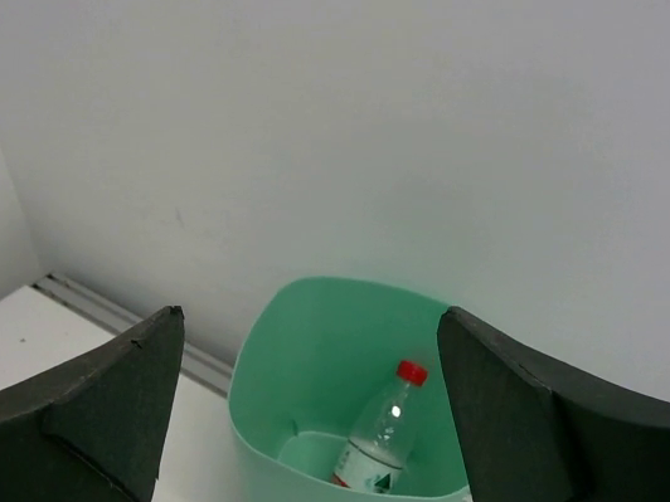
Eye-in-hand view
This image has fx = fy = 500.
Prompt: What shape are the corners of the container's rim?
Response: Rounded

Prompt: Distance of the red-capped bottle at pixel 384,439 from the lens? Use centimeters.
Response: approximately 50.7 cm

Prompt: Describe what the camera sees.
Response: Two dark gripper fingers reach in from the lower left and right, with a green container between them. A clear plastic bottle with a red cap leans inside the container. Behind it is a plain pale wall, and a white surface with a grey strip along the wall is on the left.

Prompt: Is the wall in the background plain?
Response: Yes, the wall is plain and pale.

